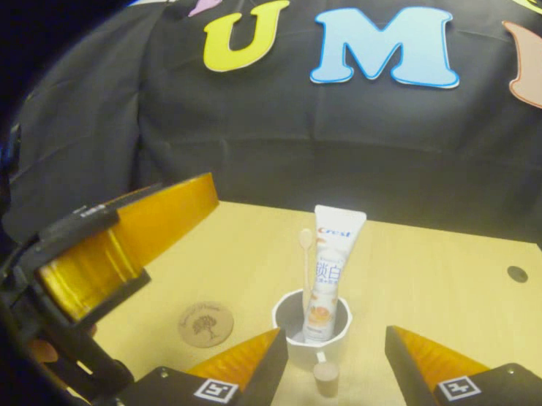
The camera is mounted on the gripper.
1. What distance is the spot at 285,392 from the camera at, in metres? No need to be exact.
0.18
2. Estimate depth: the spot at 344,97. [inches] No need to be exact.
19
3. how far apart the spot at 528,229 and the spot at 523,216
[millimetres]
55
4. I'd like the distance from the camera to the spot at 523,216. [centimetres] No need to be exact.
33
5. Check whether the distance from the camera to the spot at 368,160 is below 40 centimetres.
No
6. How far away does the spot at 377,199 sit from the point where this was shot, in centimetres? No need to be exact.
55
